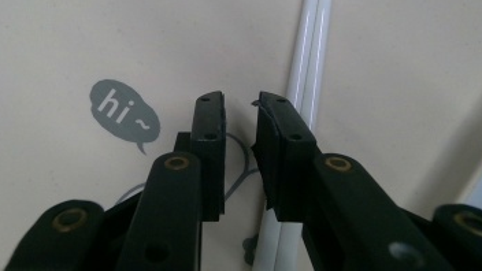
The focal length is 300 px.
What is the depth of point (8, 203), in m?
0.108
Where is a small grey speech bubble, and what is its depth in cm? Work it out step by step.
Position in the image: (123, 112)
Opposite edges: (93, 87), (155, 139)
Span in pixels = √((155 - 93)² + (139 - 87)²) = 81 px
Actual span ≈ 3.2 cm
Distance = focal length × actual span / span in pixels = 300 × 3.2 / 81 = 11.9 cm
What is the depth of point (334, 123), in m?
0.118
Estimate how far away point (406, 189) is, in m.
0.115
